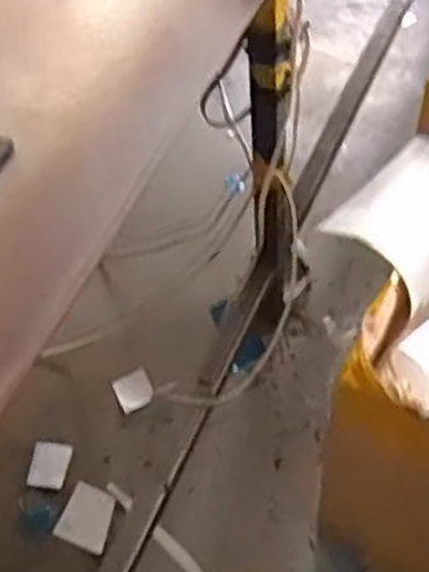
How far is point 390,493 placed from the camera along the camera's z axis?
3.410ft

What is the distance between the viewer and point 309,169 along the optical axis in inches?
62.70

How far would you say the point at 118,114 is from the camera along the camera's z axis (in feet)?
2.566

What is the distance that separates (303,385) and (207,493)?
276 mm

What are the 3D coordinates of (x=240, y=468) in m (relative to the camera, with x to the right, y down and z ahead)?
(0.046, 0.319, 1.410)

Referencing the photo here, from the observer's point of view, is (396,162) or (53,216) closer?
(53,216)

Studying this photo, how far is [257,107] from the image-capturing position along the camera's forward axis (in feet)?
3.763

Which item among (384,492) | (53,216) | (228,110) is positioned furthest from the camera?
(228,110)

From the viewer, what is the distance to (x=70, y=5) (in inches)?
34.63

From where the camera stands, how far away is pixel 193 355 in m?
1.534

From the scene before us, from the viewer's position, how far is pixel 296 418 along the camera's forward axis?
4.687 feet

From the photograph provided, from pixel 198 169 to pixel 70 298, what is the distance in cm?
121.5

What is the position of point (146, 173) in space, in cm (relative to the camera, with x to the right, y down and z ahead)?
(-5.9, -9.8, 73.2)

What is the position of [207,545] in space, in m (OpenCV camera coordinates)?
(-0.012, 0.426, 1.309)

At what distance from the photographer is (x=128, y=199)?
28.44 inches

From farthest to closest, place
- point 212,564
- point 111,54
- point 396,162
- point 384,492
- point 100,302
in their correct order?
point 100,302 → point 212,564 → point 396,162 → point 384,492 → point 111,54

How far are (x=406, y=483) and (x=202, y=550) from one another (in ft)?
1.493

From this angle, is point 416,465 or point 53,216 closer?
point 53,216

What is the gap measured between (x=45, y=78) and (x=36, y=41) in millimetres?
54

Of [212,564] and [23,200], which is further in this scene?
[212,564]

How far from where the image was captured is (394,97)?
1.970 meters

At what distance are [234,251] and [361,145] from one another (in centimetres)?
49.2

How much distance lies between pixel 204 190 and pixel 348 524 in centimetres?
89.9
